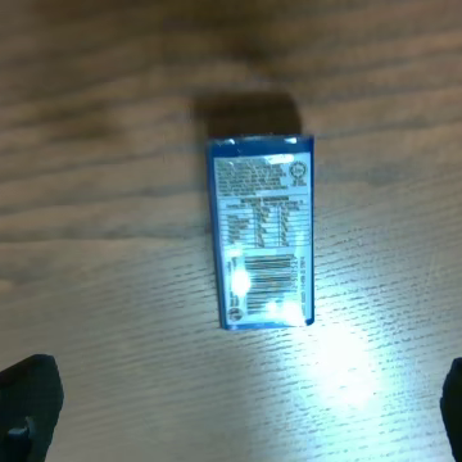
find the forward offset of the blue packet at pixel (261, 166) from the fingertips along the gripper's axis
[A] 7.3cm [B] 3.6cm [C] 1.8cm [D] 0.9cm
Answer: A
